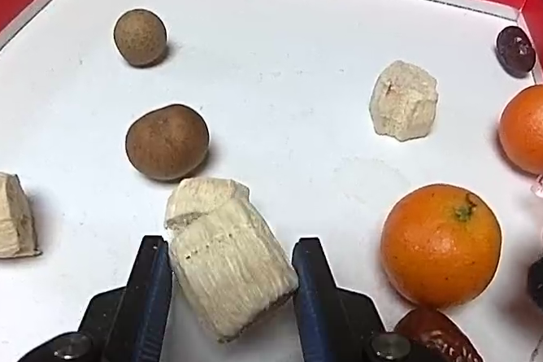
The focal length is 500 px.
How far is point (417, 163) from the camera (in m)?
0.168
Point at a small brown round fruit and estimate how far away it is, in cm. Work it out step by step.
Pixel: (166, 141)
Opposite edges: (133, 166), (203, 119)
Span in the image = sqrt((203 - 133)^2 + (166 - 119)^2) = 84 px
Actual span: about 2.5 cm
Distance = focal length * actual span / span in the image = 500 * 2.5 / 84 = 14.9 cm
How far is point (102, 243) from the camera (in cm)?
14.3
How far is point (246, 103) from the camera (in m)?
0.189
